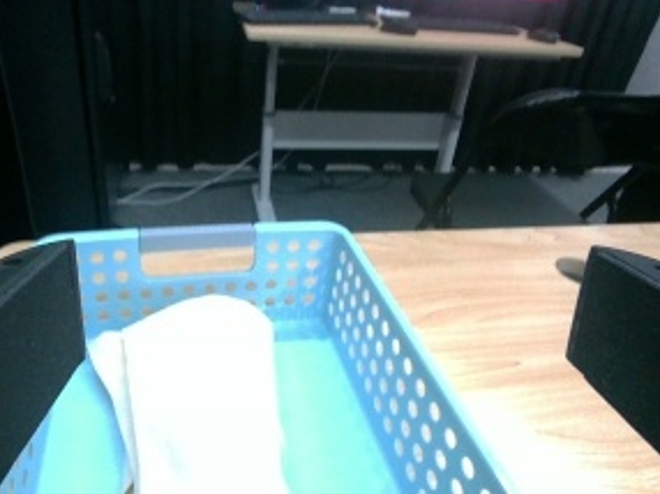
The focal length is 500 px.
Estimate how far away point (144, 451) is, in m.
0.240
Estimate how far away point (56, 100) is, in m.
1.343
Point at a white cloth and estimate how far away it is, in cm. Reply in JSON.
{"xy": [183, 368], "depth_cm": 28.0}
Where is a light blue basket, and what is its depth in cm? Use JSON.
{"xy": [375, 421], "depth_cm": 30.4}
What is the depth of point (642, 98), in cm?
88.3
